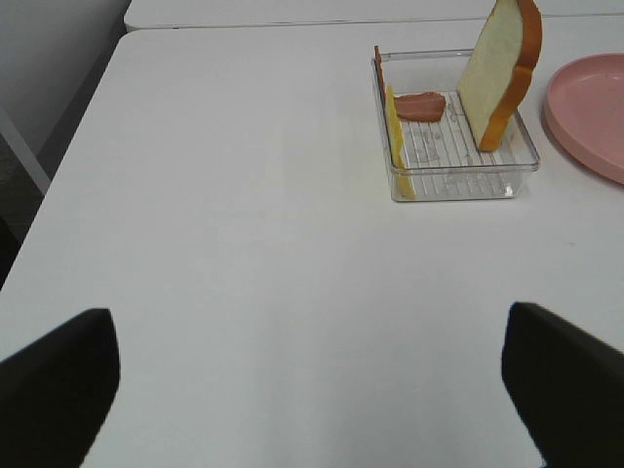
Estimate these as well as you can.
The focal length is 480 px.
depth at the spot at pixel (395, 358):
14.4 inches
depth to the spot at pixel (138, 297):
16.1 inches
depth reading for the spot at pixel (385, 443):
12.9 inches
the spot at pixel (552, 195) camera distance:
18.5 inches
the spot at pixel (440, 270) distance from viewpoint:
16.4 inches
